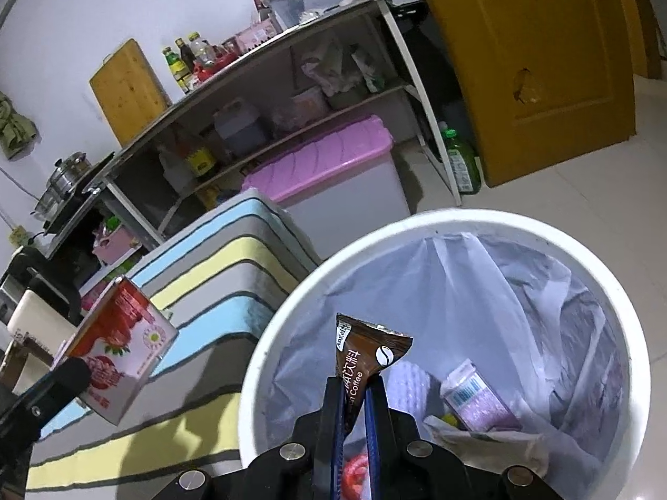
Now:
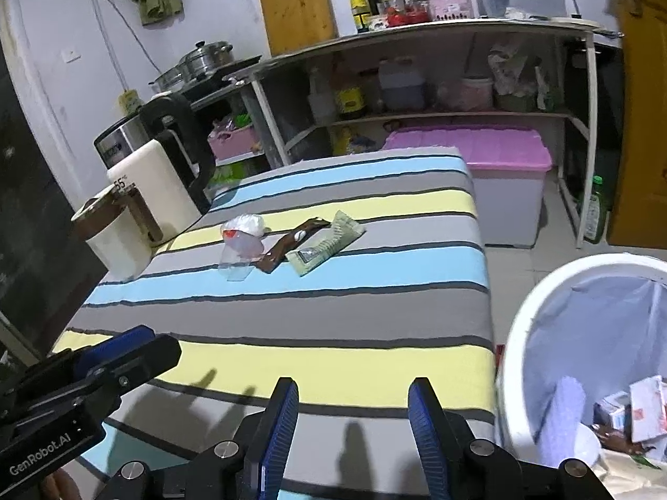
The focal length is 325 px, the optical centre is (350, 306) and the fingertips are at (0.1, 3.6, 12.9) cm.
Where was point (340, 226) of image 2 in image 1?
[153, 318]
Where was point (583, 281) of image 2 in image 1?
[337, 281]
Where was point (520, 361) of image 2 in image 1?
[252, 398]
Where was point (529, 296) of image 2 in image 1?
[268, 329]
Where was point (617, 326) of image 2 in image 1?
[416, 302]
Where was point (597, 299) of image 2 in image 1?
[371, 288]
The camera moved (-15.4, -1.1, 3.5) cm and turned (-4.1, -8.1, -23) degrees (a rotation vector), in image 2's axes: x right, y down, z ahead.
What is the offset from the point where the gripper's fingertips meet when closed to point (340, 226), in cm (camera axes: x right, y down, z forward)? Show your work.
Same point in image 1: (153, 318)
Lens distortion: too large to triangulate
Depth ~ 30.5 cm
Right of the camera ~ -1.0 cm
Down from the camera ~ -7.7 cm
Offset = (right, down, depth) - fingertips = (-1.0, -7.7, 30.5) - (0.1, 3.6, 12.9) = (-1.1, -11.3, 17.6) cm
Between the fingers? no
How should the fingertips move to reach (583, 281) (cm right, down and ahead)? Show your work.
Same point in image 1: (337, 281)
Lens distortion: too large to triangulate
Depth ~ 21.4 cm
Right of the camera ~ 19.0 cm
Down from the camera ~ -2.1 cm
Offset = (right, down, depth) - fingertips = (19.0, -2.1, 21.4) - (0.1, 3.6, 12.9) = (18.9, -5.7, 8.5) cm
Between the fingers? no
